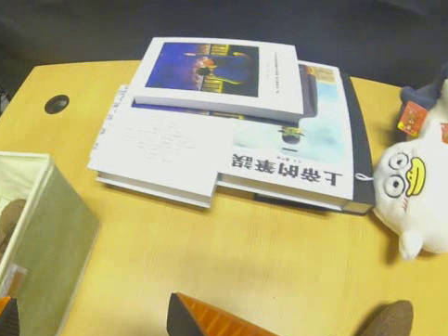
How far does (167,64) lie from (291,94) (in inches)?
7.43

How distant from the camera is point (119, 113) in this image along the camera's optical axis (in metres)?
0.413

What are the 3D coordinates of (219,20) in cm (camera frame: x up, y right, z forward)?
(32.1, 2.0, 53.6)

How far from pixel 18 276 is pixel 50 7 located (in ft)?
2.083

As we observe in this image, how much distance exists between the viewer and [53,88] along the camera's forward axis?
1.903 feet

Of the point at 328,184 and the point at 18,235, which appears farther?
the point at 328,184

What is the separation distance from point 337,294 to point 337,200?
13.4cm

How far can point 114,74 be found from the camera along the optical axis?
0.590 meters

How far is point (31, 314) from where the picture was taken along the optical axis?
0.764 feet

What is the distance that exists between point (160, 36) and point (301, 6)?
1.000 feet

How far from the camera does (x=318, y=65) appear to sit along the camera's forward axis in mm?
467

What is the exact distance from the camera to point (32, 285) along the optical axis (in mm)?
231

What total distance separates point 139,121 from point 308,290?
1.107 ft

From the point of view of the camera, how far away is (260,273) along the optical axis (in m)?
0.357

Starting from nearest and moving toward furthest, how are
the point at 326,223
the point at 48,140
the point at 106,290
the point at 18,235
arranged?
the point at 18,235, the point at 106,290, the point at 326,223, the point at 48,140

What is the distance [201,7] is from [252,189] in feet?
1.322

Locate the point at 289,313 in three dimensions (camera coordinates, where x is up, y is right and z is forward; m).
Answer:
(-0.190, 0.097, 0.328)

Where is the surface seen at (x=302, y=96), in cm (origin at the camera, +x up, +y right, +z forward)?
(11.3, 12.2, 42.4)

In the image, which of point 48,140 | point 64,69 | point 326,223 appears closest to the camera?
point 326,223

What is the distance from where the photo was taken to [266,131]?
387mm

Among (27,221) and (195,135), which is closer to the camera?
(27,221)

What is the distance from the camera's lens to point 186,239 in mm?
382

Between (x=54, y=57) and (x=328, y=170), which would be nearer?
(x=328, y=170)
